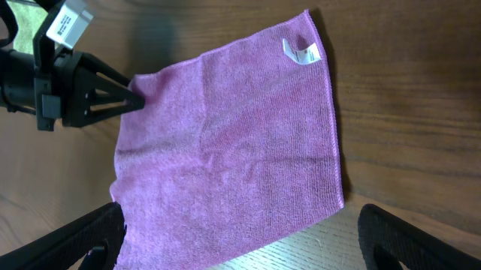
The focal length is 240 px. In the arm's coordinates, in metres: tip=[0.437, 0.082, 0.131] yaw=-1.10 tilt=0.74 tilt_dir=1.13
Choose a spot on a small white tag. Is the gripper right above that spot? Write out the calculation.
Small white tag: pixel (306, 56)
Going straight down, the gripper lands at: (315, 191)
Error right in the image: about -0.004 m
Error up in the image: about 0.125 m
Image right, in the arm's axes = (cos(yaw), sin(yaw)) = (cos(-1.10), sin(-1.10)) = (0.454, -0.891)
Image up, in the arm's axes = (-sin(yaw), cos(yaw)) = (0.891, 0.454)
Move = error right * image right + error up * image up = -0.004 * (0.454, -0.891) + 0.125 * (0.891, 0.454) = (0.110, 0.060) m
New position = tip + move = (0.437, 0.082) + (0.110, 0.060) = (0.547, 0.142) m
Distance to move = sqrt(0.110^2 + 0.060^2) = 0.125 m
Lined up (within 0.02 m)? 0.125 >= 0.02, so no
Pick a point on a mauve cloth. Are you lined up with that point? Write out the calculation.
Mauve cloth: pixel (228, 171)
Going straight down, the gripper lands at: (315, 191)
Error right in the image: about -0.089 m
Error up in the image: about 0.017 m
Image right, in the arm's axes = (cos(yaw), sin(yaw)) = (cos(-1.10), sin(-1.10)) = (0.454, -0.891)
Image up, in the arm's axes = (-sin(yaw), cos(yaw)) = (0.891, 0.454)
Move = error right * image right + error up * image up = -0.089 * (0.454, -0.891) + 0.017 * (0.891, 0.454) = (-0.025, 0.087) m
New position = tip + move = (0.437, 0.082) + (-0.025, 0.087) = (0.412, 0.169) m
Distance to move = sqrt((-0.025)^2 + 0.087^2) = 0.091 m
Lined up (within 0.02 m)? 0.091 >= 0.02, so no
